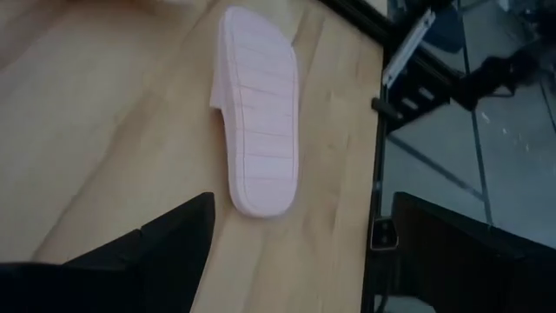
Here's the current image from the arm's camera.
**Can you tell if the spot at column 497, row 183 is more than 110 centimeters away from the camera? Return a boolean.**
True

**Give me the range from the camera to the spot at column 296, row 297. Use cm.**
31.4 centimeters.

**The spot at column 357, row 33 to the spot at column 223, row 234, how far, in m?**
0.502 meters.

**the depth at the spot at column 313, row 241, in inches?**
13.8 inches.

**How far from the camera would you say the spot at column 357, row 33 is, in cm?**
58.9 centimeters.

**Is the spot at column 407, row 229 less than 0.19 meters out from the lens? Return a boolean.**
True

